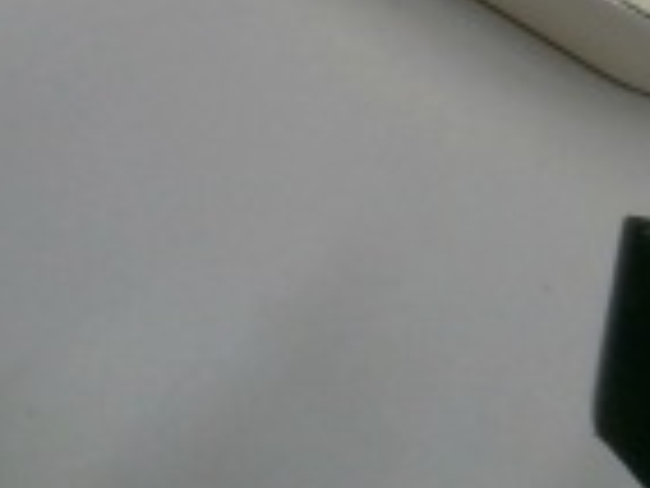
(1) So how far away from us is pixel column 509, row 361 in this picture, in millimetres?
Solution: 150 millimetres from the camera.
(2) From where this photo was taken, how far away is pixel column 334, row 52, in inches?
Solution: Somewhere near 7.0 inches.
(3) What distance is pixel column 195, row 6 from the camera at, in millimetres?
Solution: 177 millimetres.
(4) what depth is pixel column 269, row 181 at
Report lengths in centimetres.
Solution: Roughly 15.8 centimetres from the viewpoint.
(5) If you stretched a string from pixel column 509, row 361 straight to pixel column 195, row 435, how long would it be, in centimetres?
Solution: I get 4.6 centimetres.
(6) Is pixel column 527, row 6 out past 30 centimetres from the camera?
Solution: no
